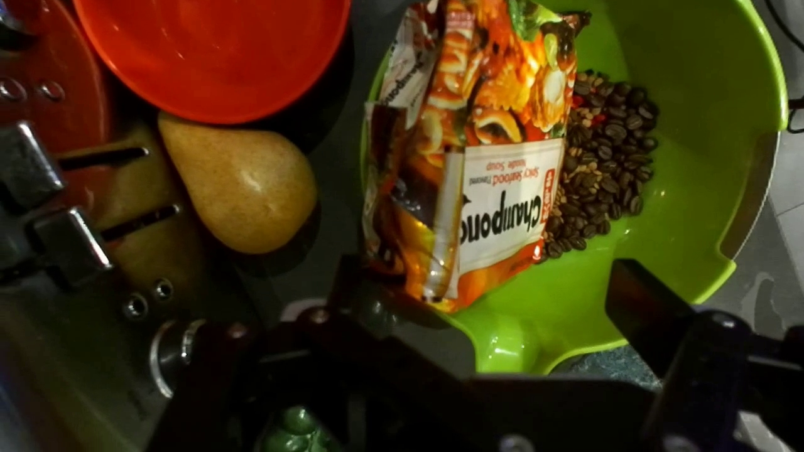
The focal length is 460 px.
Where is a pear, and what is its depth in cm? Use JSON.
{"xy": [244, 182], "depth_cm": 24.4}
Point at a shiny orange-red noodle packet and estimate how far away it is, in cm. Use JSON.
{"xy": [495, 125], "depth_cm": 18.4}
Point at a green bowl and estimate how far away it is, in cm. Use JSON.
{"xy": [703, 81], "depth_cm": 23.2}
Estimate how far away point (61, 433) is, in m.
0.161
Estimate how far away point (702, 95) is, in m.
0.237
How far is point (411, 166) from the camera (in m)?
0.153
